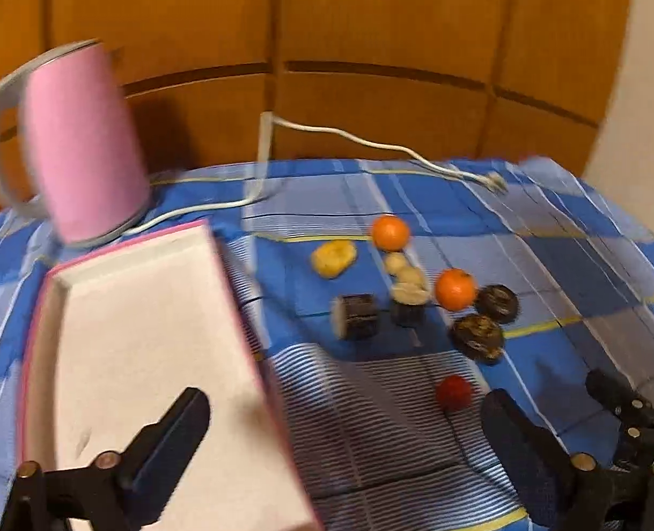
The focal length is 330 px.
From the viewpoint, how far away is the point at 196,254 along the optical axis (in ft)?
1.029

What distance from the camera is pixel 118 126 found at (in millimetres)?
297

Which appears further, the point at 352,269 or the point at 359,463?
the point at 352,269

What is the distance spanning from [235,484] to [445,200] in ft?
1.407

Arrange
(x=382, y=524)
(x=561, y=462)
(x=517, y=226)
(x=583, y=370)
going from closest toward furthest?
1. (x=561, y=462)
2. (x=382, y=524)
3. (x=583, y=370)
4. (x=517, y=226)

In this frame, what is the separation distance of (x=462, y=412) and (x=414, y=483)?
0.068 meters

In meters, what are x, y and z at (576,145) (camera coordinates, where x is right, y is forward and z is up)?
(0.591, 0.590, 0.309)

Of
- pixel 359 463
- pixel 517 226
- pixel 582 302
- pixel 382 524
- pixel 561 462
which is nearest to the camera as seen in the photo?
pixel 561 462

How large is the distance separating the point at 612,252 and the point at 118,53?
0.841 m

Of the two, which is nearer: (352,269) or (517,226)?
(352,269)

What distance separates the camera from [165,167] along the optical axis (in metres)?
0.488

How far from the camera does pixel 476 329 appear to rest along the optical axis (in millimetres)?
238

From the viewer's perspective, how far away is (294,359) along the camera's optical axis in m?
0.215

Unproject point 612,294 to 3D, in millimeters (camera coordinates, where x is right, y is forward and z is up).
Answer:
(384, 321, -30)

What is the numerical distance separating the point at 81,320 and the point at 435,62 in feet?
1.967

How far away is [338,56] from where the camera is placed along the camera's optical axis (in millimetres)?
432

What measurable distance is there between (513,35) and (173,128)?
1.990 ft

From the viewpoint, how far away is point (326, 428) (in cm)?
18.9

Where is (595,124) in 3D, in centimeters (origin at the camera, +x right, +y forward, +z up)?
(64.7, 55.6, 36.9)

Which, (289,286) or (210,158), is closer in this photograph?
(289,286)

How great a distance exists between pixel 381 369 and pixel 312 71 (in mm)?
440

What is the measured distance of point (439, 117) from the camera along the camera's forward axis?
0.520 meters

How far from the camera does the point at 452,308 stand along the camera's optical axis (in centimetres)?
27.9
